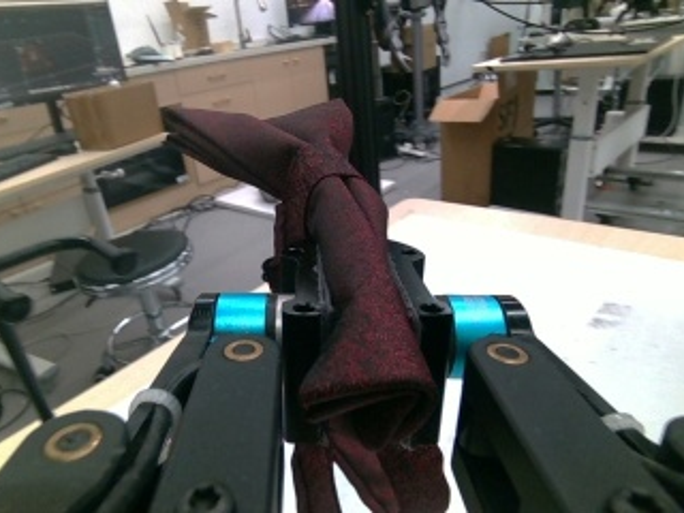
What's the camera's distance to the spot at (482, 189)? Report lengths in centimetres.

227.6 cm.

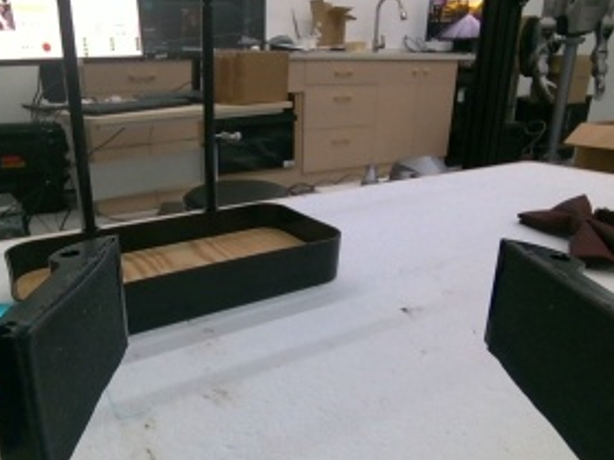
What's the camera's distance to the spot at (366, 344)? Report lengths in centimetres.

24.7 cm.

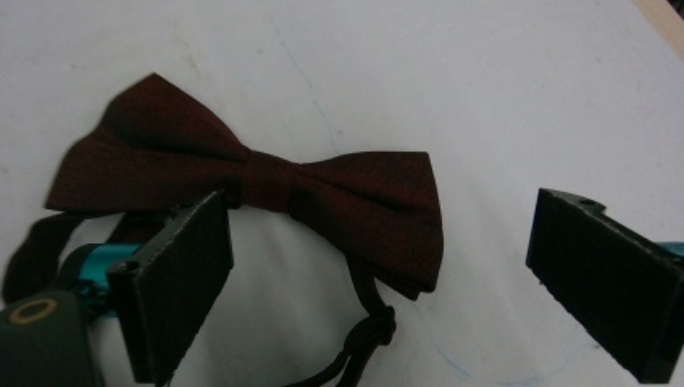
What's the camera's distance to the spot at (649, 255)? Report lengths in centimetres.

6.3 cm.

